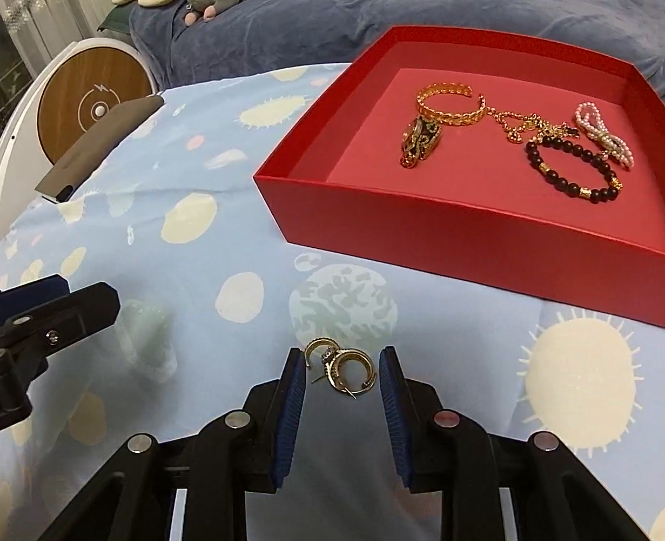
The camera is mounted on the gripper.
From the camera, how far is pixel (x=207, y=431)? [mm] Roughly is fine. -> 72 mm
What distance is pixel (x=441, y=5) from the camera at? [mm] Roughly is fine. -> 503 mm
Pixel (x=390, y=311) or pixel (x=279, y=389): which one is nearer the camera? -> Pixel (x=279, y=389)
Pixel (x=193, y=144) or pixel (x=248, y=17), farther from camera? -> Pixel (x=248, y=17)
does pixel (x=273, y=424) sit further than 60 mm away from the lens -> Yes
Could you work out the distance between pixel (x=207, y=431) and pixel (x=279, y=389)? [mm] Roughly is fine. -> 27 mm
